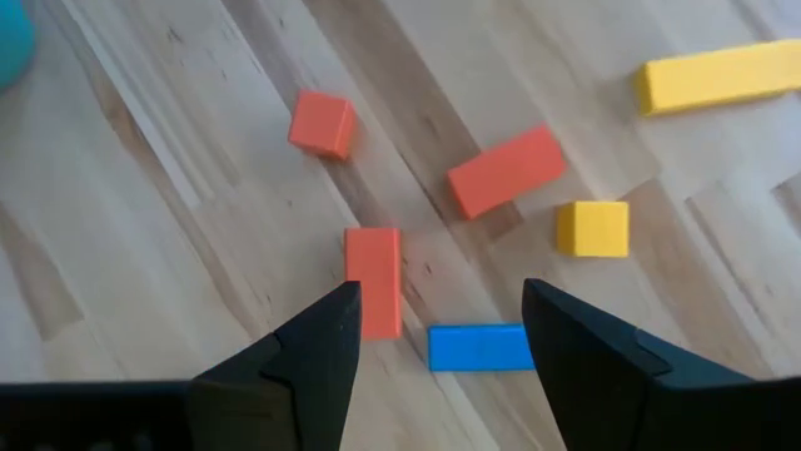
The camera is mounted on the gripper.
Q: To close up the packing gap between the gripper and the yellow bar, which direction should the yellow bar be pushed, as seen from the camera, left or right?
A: Left.
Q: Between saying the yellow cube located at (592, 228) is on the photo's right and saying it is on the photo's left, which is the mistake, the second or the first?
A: The second.
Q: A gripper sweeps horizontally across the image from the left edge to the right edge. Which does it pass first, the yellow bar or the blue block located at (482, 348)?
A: The blue block.
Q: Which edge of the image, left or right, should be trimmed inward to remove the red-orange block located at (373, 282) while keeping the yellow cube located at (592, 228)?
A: Left.
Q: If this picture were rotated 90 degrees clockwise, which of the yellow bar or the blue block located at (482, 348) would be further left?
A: The blue block.
